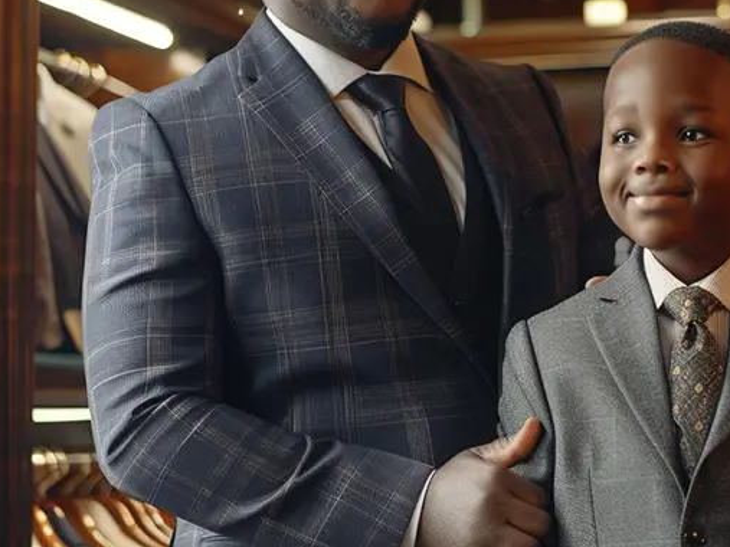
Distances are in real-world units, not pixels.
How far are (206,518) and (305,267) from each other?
252 mm

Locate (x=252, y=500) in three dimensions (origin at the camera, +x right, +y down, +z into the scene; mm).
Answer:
(-98, 199, 1698)

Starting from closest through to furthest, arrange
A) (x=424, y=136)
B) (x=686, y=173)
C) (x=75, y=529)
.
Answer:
(x=686, y=173) → (x=424, y=136) → (x=75, y=529)

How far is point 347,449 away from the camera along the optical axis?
171 cm

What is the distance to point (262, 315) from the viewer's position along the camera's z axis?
1785 mm

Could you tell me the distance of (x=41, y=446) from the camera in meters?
3.33

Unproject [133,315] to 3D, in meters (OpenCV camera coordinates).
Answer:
(-0.21, 0.04, 1.75)

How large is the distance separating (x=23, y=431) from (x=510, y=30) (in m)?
1.87

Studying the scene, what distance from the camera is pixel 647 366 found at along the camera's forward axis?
1.65 meters

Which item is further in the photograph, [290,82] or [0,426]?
[0,426]

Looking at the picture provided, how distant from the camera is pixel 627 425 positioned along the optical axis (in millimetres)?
1633

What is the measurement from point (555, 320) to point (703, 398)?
16 cm

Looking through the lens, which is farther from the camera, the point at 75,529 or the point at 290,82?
the point at 75,529

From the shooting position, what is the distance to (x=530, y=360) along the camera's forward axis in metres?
1.71

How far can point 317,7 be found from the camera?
71.8 inches

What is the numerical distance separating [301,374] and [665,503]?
0.38m

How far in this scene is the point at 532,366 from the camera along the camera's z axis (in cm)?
171

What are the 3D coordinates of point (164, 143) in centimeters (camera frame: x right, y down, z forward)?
(-19, -12, 181)

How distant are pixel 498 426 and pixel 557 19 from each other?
2640mm

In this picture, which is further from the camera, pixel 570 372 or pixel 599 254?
pixel 599 254

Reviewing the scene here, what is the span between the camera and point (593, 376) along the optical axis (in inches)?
65.7

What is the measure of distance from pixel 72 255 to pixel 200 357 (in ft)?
4.71

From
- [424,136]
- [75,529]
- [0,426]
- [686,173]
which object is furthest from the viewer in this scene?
[75,529]
